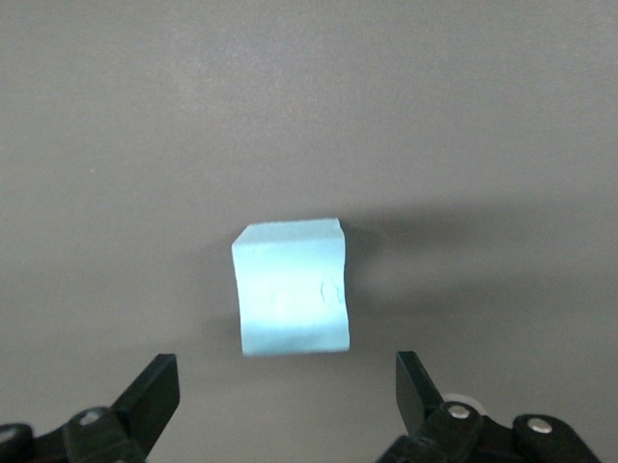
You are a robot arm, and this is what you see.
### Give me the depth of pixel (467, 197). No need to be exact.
24 cm.

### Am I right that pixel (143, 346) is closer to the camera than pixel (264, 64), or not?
No.

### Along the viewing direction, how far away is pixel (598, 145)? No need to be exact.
23 cm.

